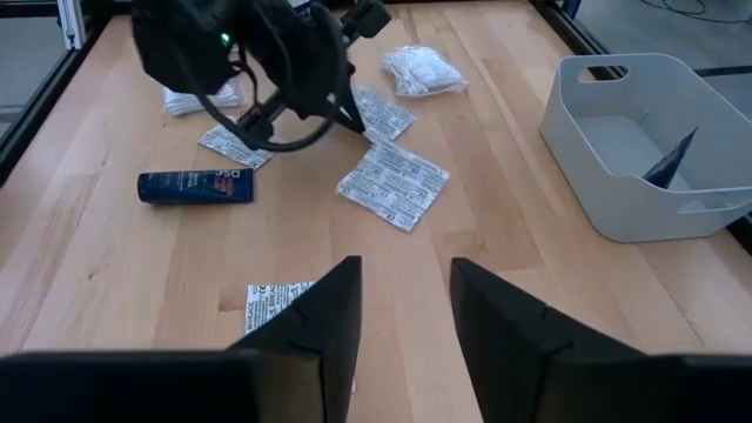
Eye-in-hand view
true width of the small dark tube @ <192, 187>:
32 millimeters.
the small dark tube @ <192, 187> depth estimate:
364 millimeters.
